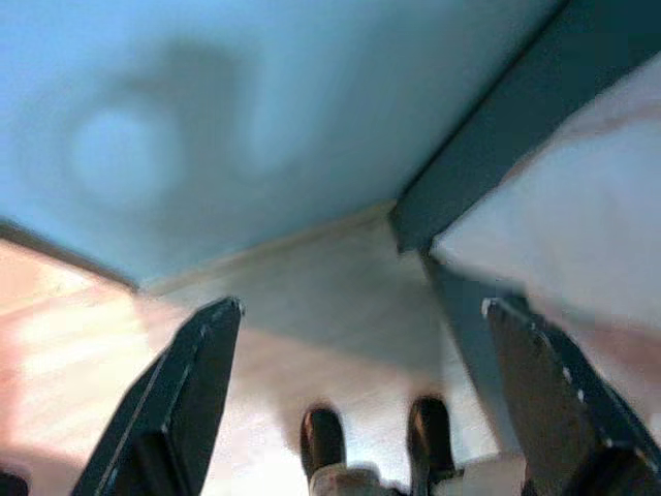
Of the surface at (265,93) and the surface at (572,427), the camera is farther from the surface at (265,93).
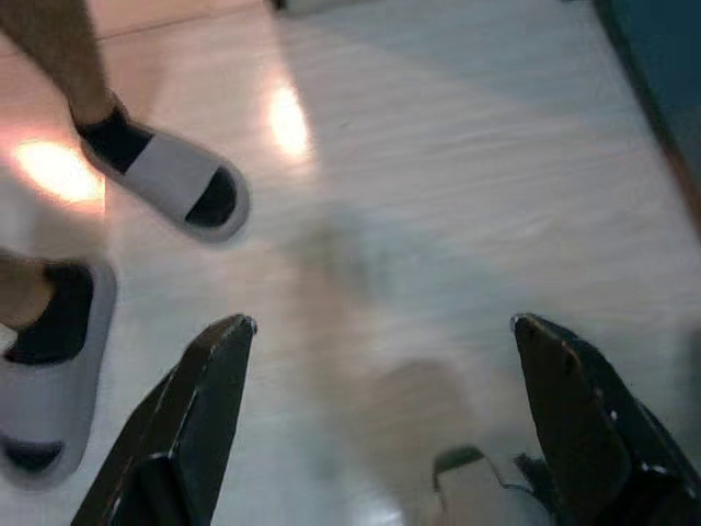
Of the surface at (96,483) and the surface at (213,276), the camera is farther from the surface at (213,276).
